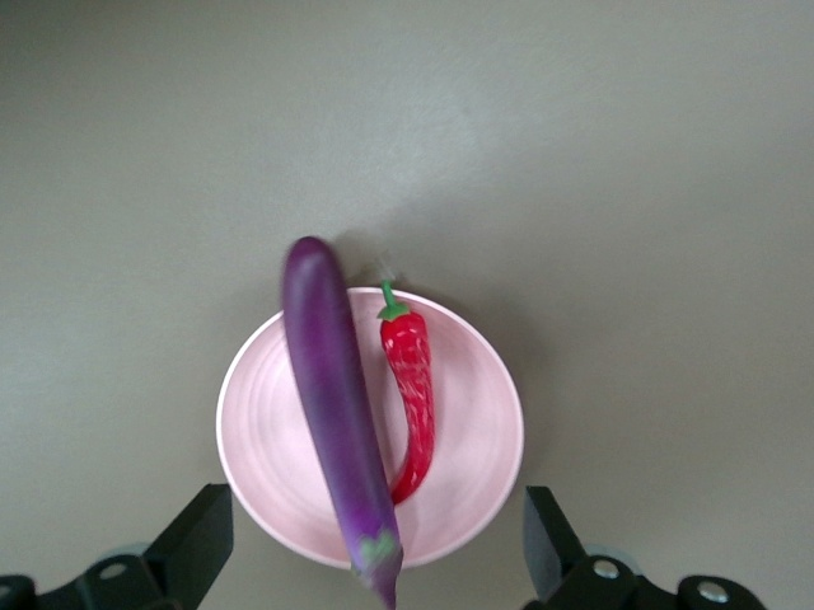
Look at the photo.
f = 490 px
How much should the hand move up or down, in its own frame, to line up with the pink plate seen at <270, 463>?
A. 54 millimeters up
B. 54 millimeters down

B

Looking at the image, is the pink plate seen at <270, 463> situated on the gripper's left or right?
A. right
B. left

B

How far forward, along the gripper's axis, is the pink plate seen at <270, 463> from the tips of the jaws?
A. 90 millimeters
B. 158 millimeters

B

